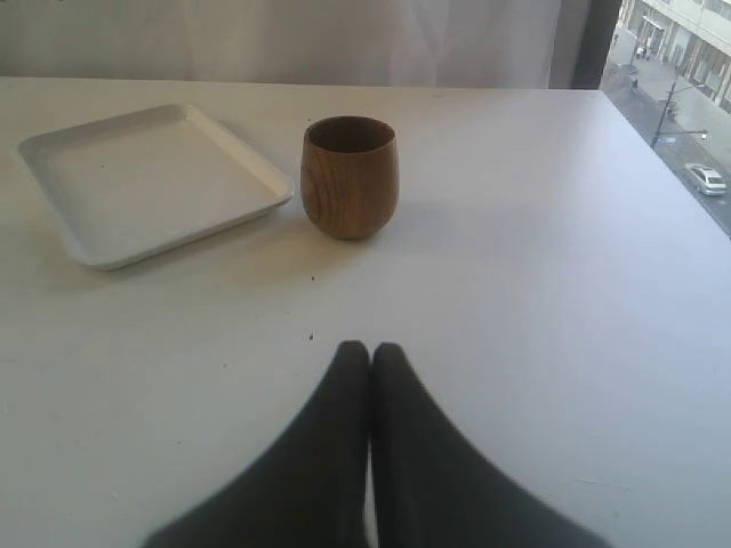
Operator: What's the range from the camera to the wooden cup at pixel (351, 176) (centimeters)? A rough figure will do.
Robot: 42 centimeters
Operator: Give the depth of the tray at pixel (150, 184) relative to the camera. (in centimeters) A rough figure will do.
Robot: 52 centimeters
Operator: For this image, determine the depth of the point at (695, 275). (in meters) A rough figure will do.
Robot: 0.44 meters
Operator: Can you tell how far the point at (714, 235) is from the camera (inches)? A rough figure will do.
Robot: 19 inches
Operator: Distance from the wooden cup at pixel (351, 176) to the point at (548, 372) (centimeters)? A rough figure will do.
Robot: 19 centimeters
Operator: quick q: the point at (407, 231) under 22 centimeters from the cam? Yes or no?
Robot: no
